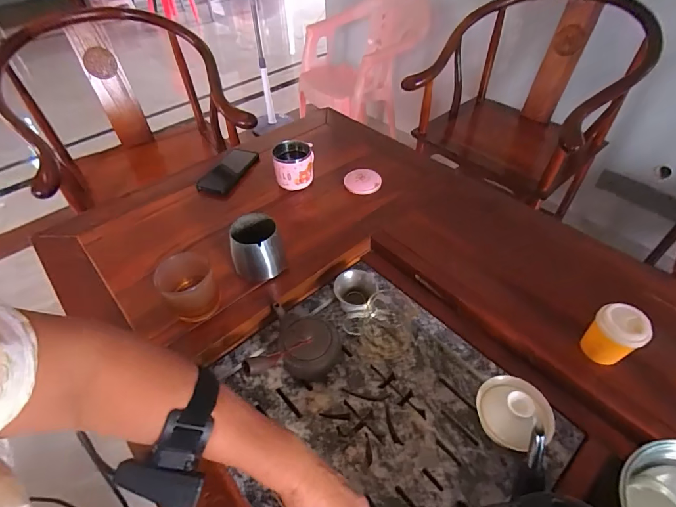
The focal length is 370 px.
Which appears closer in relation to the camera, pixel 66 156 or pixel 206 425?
pixel 206 425

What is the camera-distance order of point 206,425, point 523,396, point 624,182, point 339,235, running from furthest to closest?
point 624,182 > point 339,235 > point 523,396 > point 206,425

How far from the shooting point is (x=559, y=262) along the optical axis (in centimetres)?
64.2

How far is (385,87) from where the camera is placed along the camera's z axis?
5.909ft

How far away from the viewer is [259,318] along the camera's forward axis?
588 mm

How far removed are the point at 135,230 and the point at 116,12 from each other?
0.890 metres

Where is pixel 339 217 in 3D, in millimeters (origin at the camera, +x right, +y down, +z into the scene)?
(4, -73, 735)

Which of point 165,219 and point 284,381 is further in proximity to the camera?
point 165,219

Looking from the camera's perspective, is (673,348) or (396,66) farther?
(396,66)

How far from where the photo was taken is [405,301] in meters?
0.629

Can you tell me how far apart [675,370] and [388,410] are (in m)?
0.400

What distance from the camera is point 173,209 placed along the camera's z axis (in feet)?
2.530

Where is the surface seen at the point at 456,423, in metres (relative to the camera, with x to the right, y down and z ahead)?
(0.161, 0.232, 0.504)

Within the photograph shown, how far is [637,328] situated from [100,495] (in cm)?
108.7

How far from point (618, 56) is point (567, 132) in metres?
0.278

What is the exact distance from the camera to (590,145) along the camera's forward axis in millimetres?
1266

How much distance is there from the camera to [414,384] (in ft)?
1.785

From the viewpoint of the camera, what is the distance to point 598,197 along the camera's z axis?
1.556 metres

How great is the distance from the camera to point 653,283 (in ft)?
1.918

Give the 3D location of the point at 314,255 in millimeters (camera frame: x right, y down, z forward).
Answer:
(-42, 3, 654)

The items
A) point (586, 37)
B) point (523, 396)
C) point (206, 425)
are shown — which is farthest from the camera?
point (586, 37)

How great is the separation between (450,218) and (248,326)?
1.426 feet

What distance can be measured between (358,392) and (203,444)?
0.280m
